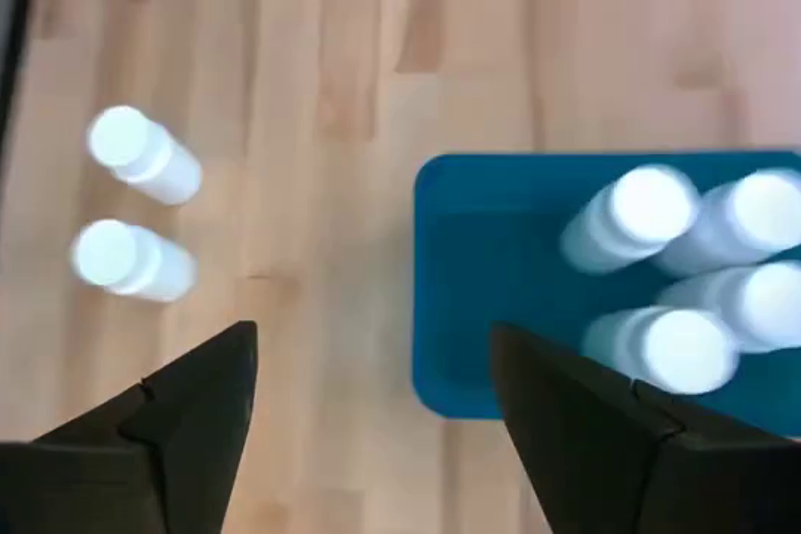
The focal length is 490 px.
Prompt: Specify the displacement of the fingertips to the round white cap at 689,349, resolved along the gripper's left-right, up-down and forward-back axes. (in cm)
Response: I'd say 14.0 cm right, 5.1 cm down and 8.5 cm forward.

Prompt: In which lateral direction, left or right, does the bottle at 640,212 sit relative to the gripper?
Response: The answer is right.

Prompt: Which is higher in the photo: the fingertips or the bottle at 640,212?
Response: In the photo, the bottle at 640,212 appears higher than the fingertips.

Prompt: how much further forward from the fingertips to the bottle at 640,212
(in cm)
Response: Around 12.3 cm to go.

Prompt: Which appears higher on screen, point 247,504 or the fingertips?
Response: In the frame, the fingertips appear higher than point 247,504.

